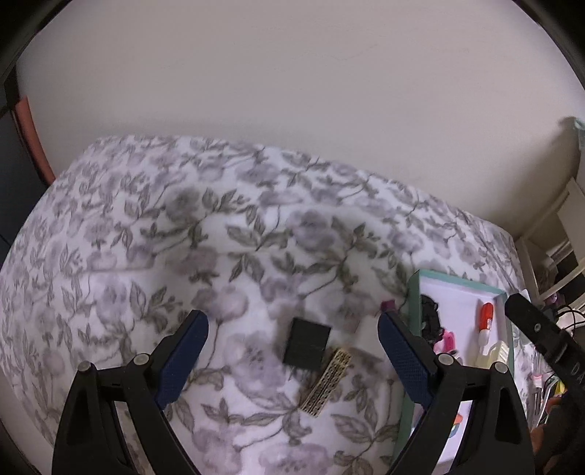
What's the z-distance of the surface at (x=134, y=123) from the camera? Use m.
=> 0.418
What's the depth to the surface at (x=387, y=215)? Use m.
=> 0.350
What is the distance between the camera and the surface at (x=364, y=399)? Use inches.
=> 8.0
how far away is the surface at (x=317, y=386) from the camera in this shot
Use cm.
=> 19.7
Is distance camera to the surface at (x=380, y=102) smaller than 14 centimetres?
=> no
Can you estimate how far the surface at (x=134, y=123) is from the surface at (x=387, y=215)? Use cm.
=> 64.7
